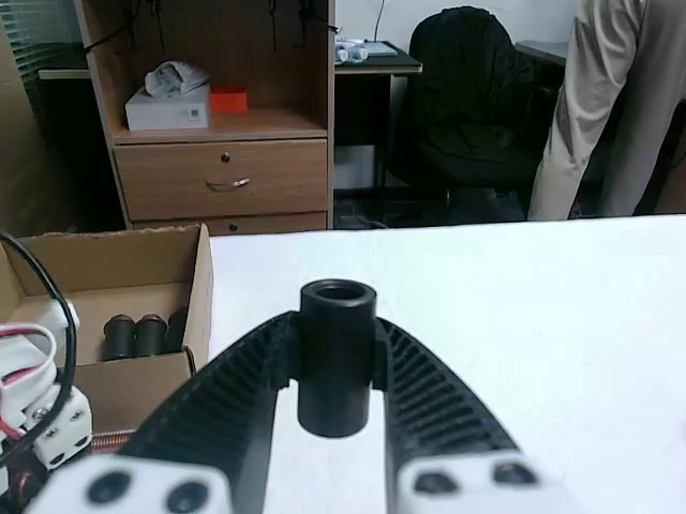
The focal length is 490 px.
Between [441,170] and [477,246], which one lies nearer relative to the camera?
[477,246]

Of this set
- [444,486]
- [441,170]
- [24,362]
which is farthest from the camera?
[441,170]

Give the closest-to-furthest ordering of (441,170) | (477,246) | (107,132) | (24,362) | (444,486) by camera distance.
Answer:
1. (444,486)
2. (24,362)
3. (477,246)
4. (107,132)
5. (441,170)

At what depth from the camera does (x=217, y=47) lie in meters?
1.08

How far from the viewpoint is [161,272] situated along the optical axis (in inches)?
14.38

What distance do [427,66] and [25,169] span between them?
3.325ft

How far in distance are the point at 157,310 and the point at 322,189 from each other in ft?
2.28

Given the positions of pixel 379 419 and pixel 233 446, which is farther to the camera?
pixel 379 419

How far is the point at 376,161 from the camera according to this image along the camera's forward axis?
155.4 centimetres

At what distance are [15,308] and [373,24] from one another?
137.9 cm

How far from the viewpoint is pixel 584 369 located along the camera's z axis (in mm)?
295

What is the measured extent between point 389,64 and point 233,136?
0.47 metres

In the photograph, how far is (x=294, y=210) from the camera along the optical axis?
1029 mm

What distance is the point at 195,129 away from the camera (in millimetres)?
986

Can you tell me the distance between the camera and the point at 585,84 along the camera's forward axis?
1174 millimetres

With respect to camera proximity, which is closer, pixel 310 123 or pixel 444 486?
pixel 444 486

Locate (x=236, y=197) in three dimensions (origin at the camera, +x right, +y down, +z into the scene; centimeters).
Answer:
(-21.3, -11.1, 100.2)

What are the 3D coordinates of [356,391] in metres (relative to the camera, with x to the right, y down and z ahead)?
(0.005, 0.038, 0.131)

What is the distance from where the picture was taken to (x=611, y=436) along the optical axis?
0.836ft

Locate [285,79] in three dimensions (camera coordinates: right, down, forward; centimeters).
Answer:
(-12.4, -39.7, 112.4)

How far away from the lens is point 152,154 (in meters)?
0.93

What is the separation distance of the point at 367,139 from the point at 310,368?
1417 millimetres

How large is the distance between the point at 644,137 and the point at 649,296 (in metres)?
1.08
